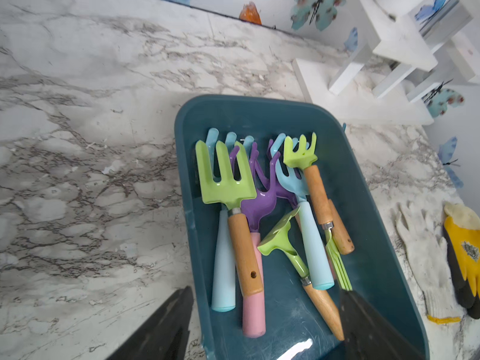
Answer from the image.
[request] To drag the pink handle at [254, 310] across to the wooden handle at [244, 255], does it go up or down in the image? Format: JSON
[reply] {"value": "up"}
[request] Which horizontal direction in the frame should the gripper slide to get away from the pink handle at [254, 310]? Format: JSON
[reply] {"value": "right"}
[request] Which way — right or left — should the gripper move to line up with the wooden handle at [244, 255]? Format: JSON
[reply] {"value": "left"}
[request] If the gripper were moved 100 mm forward, would its fingertips pass beyond the pink handle at [254, 310]? Format: JSON
[reply] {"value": true}
